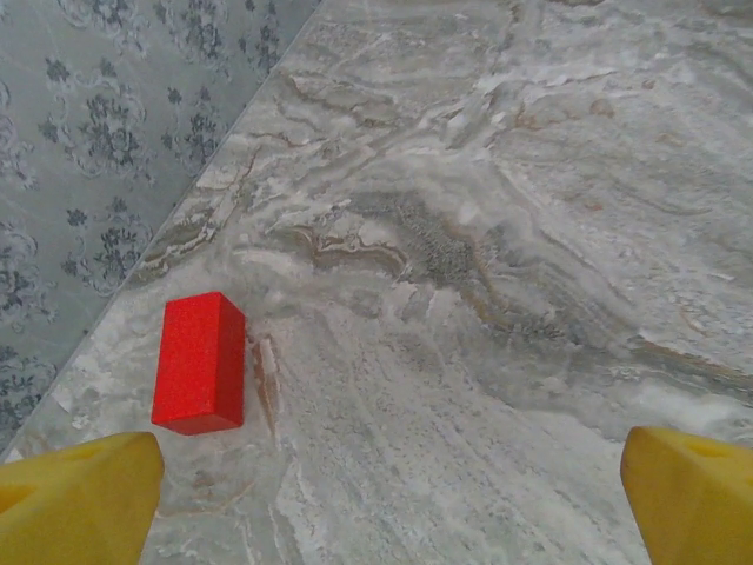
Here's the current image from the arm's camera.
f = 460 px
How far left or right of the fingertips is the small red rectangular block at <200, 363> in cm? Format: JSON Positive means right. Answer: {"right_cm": -8.4}
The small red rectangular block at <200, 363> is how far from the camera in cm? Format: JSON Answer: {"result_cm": 20.6}
